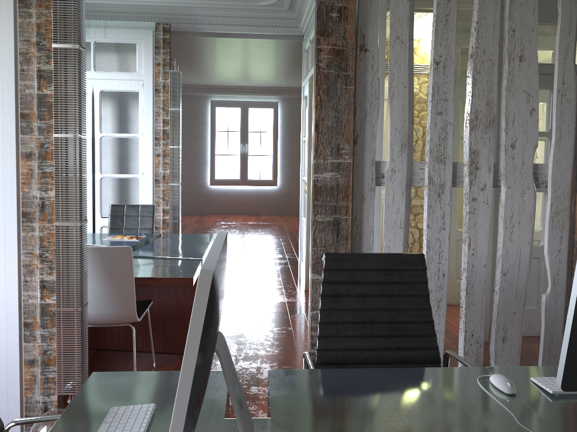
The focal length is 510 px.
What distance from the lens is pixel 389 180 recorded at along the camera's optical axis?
236cm

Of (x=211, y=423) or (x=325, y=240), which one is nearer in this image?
(x=211, y=423)

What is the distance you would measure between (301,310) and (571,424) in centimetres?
343

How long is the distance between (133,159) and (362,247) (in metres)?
4.02

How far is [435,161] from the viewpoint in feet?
7.75

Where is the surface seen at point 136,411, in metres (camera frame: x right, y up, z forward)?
(-0.39, -0.50, 1.34)

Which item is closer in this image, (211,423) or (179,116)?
(211,423)

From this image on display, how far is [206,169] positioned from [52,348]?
9.71 metres

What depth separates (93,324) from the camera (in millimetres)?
2900

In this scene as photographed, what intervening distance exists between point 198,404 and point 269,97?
1128 cm

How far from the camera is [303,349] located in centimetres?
378

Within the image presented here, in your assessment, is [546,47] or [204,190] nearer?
[546,47]

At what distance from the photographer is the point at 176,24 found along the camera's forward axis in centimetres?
547

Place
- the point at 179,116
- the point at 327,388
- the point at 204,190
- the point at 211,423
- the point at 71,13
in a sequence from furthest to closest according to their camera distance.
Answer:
the point at 204,190
the point at 179,116
the point at 71,13
the point at 327,388
the point at 211,423

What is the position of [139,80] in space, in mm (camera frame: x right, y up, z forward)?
(-1567, 1427, 5278)

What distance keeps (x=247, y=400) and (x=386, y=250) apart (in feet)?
4.22

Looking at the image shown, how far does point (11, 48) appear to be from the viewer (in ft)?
7.32

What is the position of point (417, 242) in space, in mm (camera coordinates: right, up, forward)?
(1523, -306, 6030)

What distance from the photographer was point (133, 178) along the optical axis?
226 inches

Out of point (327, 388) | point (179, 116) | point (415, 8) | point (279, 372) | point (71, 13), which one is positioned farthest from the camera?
point (179, 116)

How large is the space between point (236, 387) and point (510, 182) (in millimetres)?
1786

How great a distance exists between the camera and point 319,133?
227 cm

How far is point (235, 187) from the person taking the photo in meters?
12.0
